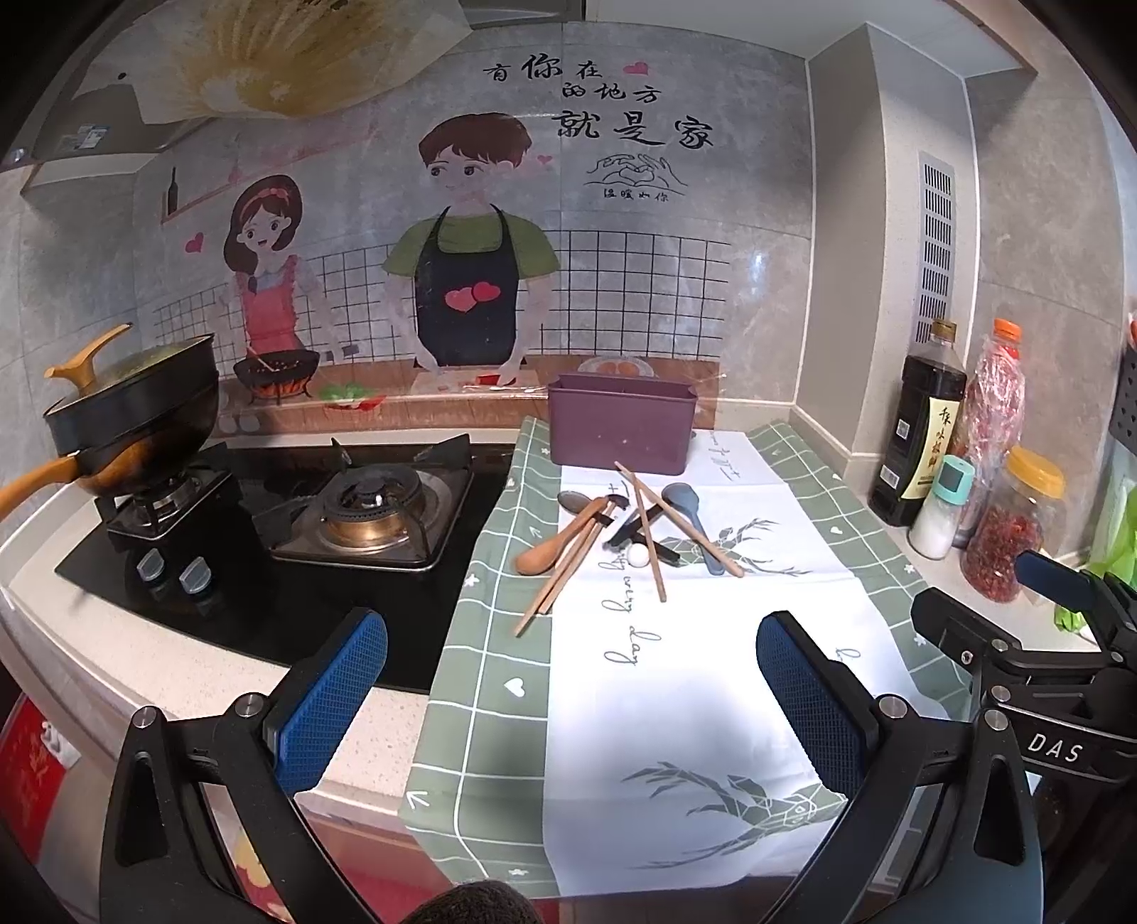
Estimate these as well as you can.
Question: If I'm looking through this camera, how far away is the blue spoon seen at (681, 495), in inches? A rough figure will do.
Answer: about 20in

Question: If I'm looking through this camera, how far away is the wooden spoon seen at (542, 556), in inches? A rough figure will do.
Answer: about 16in

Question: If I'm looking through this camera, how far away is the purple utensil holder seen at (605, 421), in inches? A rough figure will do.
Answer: about 21in

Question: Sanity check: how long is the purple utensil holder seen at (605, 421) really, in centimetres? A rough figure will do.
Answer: about 18cm

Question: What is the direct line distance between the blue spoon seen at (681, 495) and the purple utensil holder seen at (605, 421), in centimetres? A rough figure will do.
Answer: about 13cm

